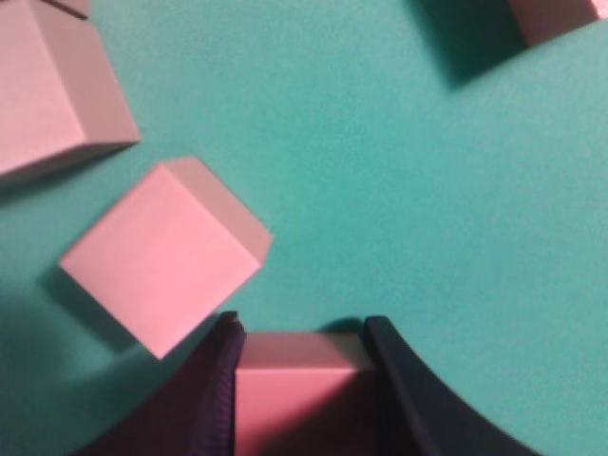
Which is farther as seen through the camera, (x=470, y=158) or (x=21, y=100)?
(x=470, y=158)

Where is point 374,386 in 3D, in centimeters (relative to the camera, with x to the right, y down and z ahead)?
(1.5, 3.8, 10.3)

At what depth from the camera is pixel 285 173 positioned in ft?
0.398

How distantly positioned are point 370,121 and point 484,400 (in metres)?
0.084

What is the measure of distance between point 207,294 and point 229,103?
0.163 feet

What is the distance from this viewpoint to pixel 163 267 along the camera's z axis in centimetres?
9.6

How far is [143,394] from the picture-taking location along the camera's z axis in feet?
0.435

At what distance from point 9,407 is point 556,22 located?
0.172 metres

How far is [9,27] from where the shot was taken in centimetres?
8.7

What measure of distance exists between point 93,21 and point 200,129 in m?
0.037

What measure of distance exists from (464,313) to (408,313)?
15 mm

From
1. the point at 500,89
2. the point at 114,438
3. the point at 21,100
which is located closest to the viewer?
the point at 114,438

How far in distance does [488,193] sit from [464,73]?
3.1 centimetres

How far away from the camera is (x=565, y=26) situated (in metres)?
0.099

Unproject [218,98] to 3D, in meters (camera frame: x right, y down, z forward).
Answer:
(-0.022, -0.029, 0.118)

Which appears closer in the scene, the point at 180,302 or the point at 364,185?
the point at 180,302

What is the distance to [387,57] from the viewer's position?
116 millimetres

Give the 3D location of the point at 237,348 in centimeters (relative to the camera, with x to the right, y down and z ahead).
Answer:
(-1.6, 3.1, 10.6)

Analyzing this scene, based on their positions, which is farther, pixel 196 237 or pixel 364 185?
pixel 364 185

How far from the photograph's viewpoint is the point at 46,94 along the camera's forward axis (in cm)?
9.1

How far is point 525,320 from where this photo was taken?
0.128 metres

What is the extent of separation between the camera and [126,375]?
0.132m

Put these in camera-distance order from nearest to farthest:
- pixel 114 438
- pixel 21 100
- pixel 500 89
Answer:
pixel 114 438 → pixel 21 100 → pixel 500 89
